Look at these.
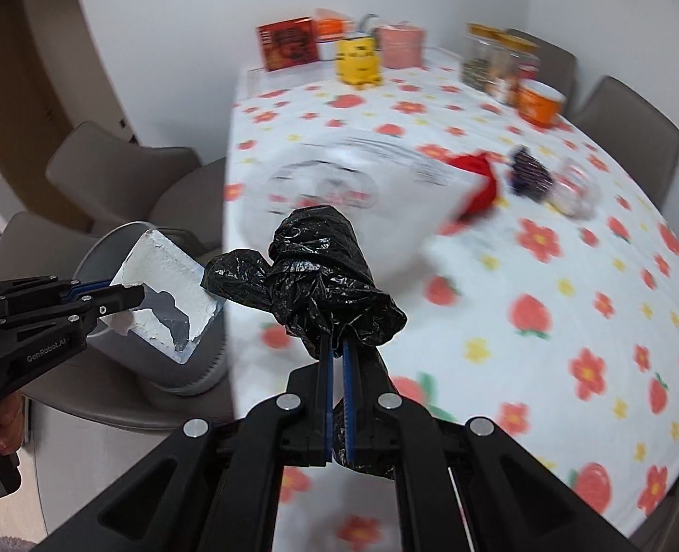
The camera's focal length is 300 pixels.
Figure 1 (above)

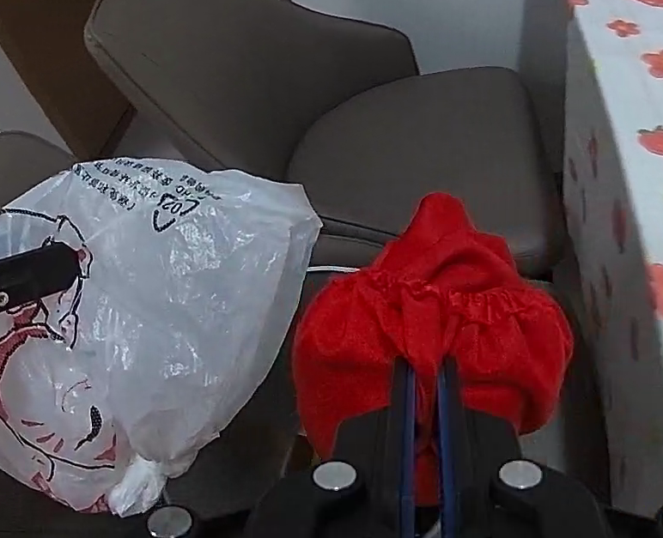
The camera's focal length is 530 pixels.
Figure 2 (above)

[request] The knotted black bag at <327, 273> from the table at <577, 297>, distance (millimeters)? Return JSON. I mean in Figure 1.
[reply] {"result_mm": 328}
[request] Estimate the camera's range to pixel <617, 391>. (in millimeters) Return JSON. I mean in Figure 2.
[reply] {"result_mm": 420}
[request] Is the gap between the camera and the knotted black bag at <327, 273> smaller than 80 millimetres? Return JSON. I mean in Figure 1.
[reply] {"result": false}
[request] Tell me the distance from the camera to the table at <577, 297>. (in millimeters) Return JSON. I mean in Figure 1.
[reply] {"result_mm": 272}
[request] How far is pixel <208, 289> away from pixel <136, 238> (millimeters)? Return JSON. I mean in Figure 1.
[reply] {"result_mm": 404}
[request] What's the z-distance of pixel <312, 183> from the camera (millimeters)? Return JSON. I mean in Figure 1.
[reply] {"result_mm": 204}
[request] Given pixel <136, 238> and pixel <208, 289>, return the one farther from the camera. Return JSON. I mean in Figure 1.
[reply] {"result": "pixel <136, 238>"}
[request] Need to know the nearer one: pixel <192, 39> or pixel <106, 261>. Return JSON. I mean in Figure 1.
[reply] {"result": "pixel <106, 261>"}
